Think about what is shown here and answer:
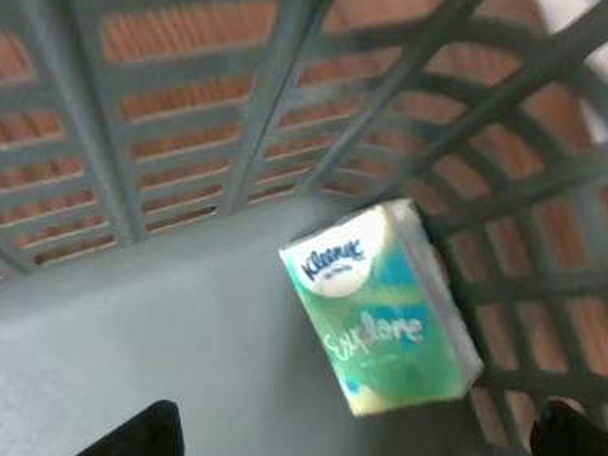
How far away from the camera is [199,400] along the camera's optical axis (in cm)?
19.4

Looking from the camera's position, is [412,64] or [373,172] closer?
[412,64]

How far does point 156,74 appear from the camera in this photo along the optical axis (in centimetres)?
9.1

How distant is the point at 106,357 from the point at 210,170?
8.3cm

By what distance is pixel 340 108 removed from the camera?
0.446ft

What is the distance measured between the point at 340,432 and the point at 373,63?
0.494ft

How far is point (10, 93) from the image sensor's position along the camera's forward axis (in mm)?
83

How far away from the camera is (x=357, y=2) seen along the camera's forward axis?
9.0cm

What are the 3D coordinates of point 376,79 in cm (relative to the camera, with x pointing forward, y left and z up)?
(12.5, -1.8, 3.5)

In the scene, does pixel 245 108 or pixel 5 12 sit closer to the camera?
pixel 5 12

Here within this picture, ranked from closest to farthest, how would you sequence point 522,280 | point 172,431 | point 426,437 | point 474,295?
point 172,431 < point 522,280 < point 474,295 < point 426,437

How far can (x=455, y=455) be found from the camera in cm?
21.8

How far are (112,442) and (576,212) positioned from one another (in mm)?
130

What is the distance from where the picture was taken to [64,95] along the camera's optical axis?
3.48 inches

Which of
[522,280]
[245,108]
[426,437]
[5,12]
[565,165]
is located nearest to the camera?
[5,12]

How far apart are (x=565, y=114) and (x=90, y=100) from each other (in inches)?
4.33

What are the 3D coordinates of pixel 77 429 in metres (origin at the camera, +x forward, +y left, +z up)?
(0.181, 0.077, -0.069)

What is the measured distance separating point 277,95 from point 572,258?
0.101m

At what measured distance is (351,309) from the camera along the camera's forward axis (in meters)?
0.190

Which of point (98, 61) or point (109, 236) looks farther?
point (109, 236)

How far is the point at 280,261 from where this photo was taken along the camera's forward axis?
0.687 feet

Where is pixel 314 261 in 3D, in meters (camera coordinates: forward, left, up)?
(0.197, -0.004, -0.013)
